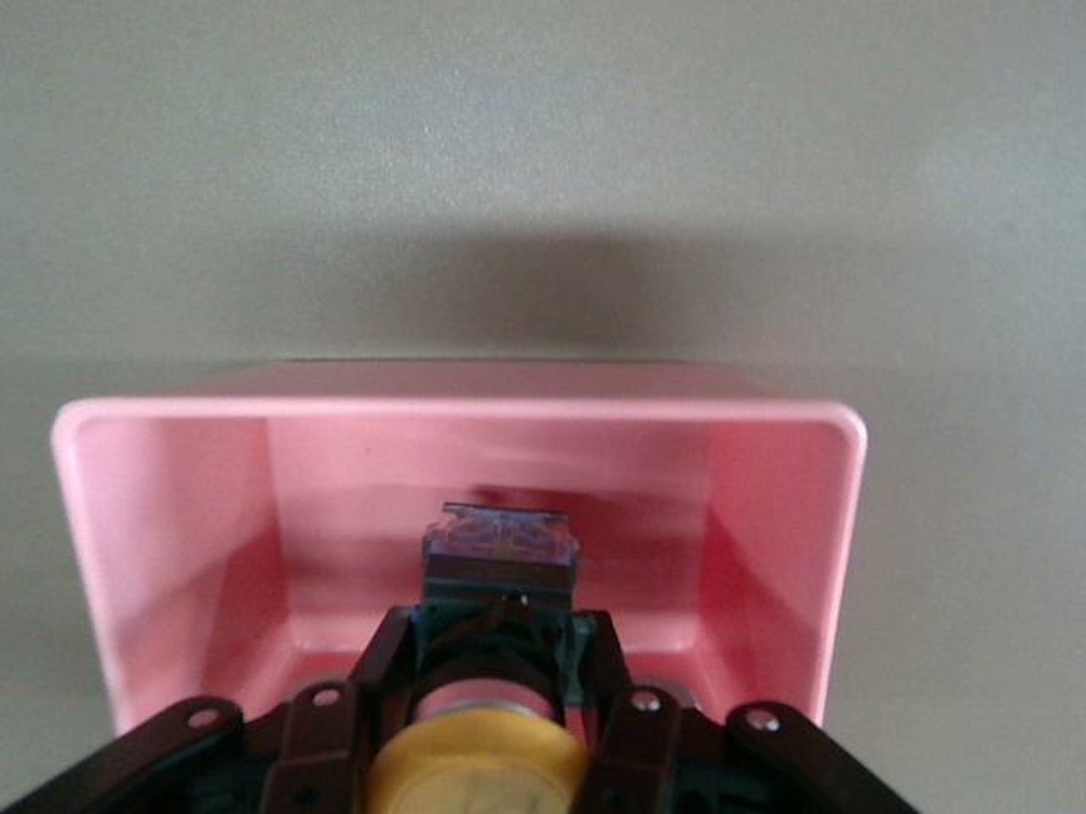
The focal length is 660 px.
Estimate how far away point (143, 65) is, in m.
0.165
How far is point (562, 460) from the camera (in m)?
0.192
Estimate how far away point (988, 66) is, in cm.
17.0
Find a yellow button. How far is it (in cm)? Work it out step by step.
Position in the image: (477, 765)
Endpoints: (374, 759), (584, 759)
Span in the image = 584 − 374 = 210 px
Real span ≈ 3.2 cm
Distance from the camera = focal length × real span / span in the image = 660 × 3.2 / 210 = 10.1 cm
